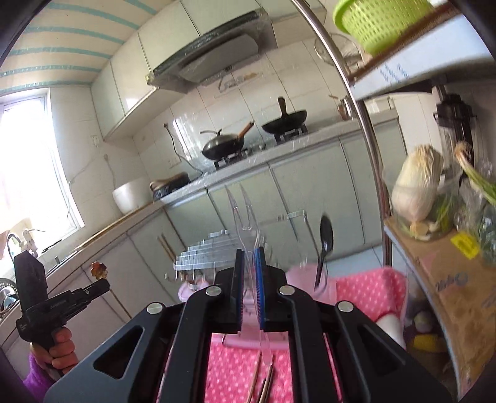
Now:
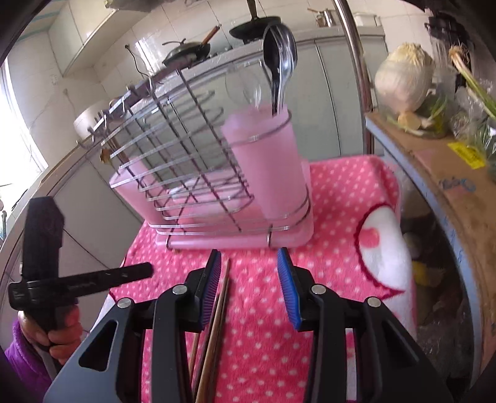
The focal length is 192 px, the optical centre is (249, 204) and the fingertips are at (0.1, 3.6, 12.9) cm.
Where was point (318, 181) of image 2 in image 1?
[342, 295]
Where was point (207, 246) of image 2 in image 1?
[255, 346]
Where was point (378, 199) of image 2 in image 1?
[386, 308]
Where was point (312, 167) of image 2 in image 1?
[338, 283]
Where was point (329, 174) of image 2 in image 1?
[351, 289]
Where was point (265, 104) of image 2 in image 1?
[310, 265]
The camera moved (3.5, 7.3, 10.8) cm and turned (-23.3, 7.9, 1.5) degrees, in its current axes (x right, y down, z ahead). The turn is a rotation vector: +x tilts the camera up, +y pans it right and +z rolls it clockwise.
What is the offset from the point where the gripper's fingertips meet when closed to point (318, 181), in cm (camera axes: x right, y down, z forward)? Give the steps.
Match in image 1: (342, 295)
Lens distortion: too large to triangulate
Estimated depth ≈ 29.9 cm
Right of the camera ≈ 11.4 cm
Down from the camera ≈ -3.9 cm
Offset = (right, down, depth) − fingertips = (11.4, -3.9, 29.9) − (0.1, 3.6, 12.9) = (11.3, -7.5, 17.0) cm
Between the fingers? no
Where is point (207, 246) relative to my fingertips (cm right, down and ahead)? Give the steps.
Match in image 1: (255, 346)
Lens distortion: too large to triangulate
Estimated depth ≈ 26.5 cm
Right of the camera ≈ -6.0 cm
Down from the camera ≈ 6.0 cm
Offset = (right, down, depth) − fingertips = (-6.0, 6.0, 26.5) − (0.1, 3.6, 12.9) = (-6.1, 2.4, 13.6) cm
Between the fingers? no
